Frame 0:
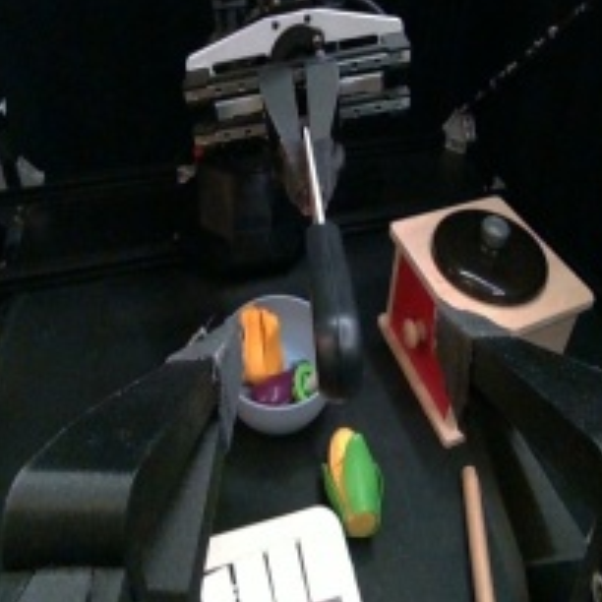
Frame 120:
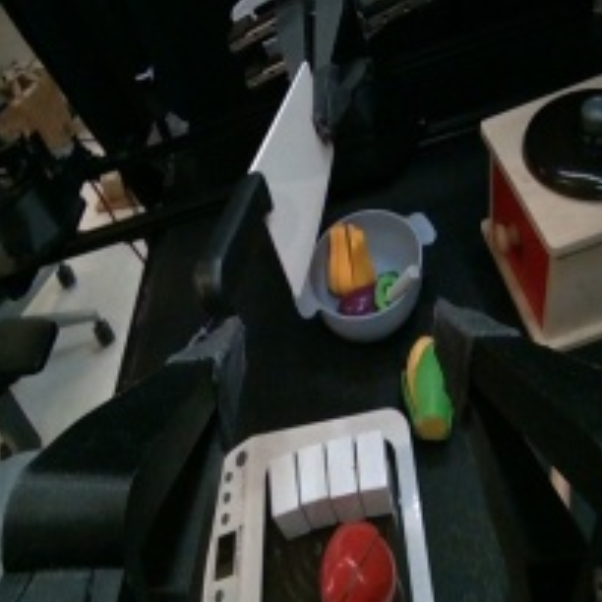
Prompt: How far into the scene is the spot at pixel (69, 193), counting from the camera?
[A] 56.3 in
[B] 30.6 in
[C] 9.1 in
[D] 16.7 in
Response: B

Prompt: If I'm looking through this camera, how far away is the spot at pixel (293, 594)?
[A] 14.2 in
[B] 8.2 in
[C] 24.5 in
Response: A

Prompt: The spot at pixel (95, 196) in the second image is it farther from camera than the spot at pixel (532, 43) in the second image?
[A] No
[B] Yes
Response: B

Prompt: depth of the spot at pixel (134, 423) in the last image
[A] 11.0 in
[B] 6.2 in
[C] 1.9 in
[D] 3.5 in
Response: D

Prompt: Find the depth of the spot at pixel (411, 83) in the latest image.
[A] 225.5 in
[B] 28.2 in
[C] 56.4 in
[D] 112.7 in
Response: B

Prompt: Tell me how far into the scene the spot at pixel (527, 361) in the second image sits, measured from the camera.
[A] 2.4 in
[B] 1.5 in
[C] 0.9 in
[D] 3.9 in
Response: D

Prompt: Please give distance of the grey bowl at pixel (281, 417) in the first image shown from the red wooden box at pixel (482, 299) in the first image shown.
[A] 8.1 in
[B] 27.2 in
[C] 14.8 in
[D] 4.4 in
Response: A

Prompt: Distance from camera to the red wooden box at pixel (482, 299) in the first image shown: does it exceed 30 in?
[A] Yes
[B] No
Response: B

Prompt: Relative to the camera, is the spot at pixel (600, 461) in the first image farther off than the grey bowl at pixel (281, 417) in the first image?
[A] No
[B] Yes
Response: A

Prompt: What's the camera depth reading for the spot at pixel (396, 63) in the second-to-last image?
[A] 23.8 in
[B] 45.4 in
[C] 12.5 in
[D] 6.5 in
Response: C

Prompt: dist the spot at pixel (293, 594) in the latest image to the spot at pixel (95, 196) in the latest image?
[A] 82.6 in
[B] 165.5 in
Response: A

